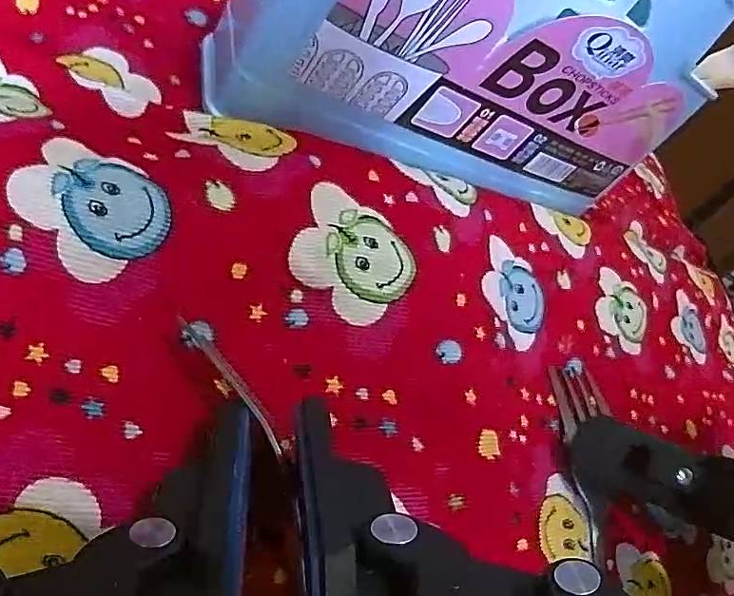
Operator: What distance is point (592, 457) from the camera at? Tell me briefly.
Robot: Looks like 0.172 meters.
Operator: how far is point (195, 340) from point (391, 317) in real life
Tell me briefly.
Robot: I'd say 0.059 meters.
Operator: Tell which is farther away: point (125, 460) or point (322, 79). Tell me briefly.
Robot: Looks like point (322, 79).
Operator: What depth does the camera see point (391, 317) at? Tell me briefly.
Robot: Approximately 0.168 meters.
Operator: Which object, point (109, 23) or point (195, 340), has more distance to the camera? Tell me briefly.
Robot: I think point (109, 23).
